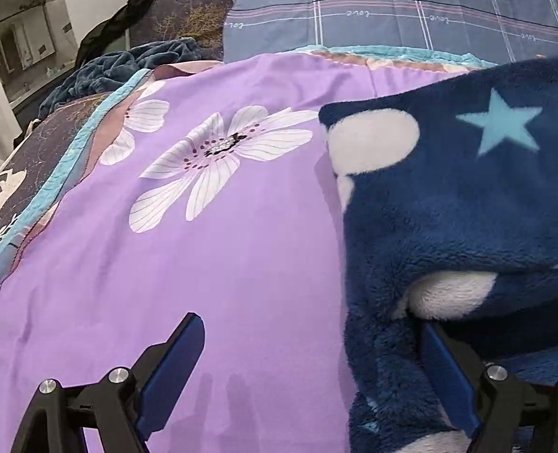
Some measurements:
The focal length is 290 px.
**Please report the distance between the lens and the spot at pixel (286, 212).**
Roughly 0.192 m.

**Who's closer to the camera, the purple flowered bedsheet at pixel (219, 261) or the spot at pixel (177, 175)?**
Should be the purple flowered bedsheet at pixel (219, 261).

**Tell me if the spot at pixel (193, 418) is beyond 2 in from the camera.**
yes

